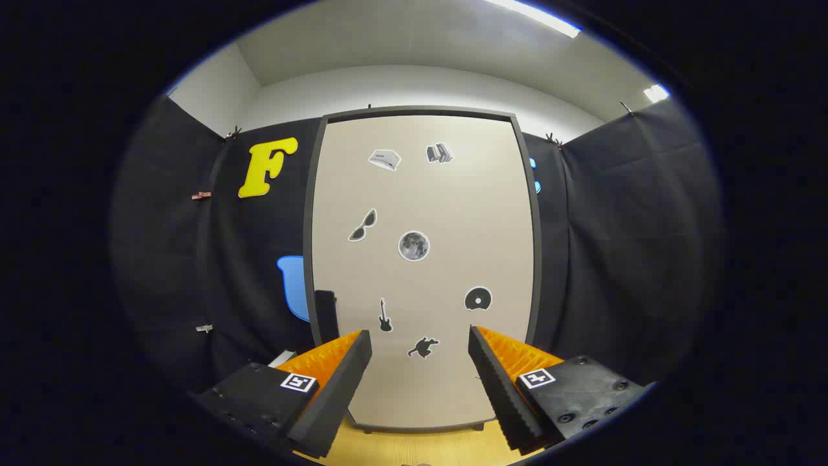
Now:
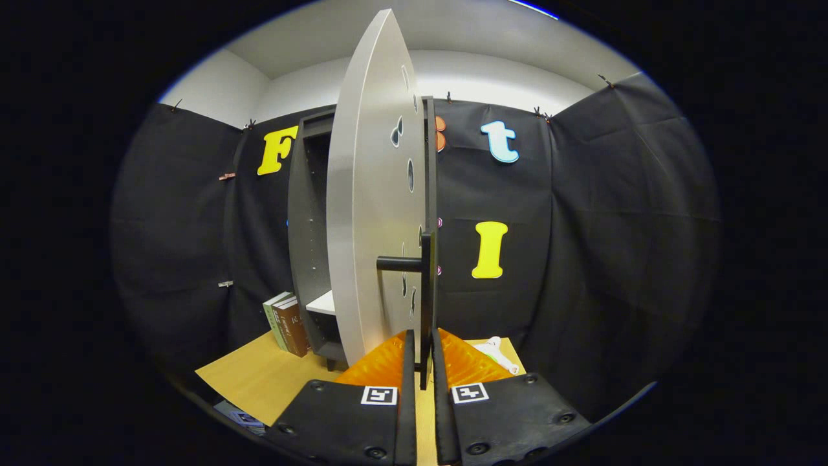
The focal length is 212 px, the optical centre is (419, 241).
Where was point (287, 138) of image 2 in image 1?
[279, 153]
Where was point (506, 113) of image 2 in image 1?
[526, 140]
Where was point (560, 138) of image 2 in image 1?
[574, 167]
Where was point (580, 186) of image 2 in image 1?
[596, 215]
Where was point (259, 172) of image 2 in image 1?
[240, 193]
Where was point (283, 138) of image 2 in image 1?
[273, 152]
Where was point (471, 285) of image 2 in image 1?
hidden
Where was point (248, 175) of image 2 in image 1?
[226, 196]
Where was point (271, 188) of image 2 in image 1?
[255, 214]
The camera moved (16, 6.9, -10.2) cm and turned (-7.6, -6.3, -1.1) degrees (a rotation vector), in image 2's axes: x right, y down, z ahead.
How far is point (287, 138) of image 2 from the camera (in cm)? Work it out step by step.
Same point in image 1: (279, 153)
Lens distortion: too large to triangulate
Depth by eye ≈ 77.0 cm
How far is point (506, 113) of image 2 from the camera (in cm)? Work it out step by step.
Same point in image 1: (526, 140)
Lens distortion: too large to triangulate
Depth by eye ≈ 77.5 cm
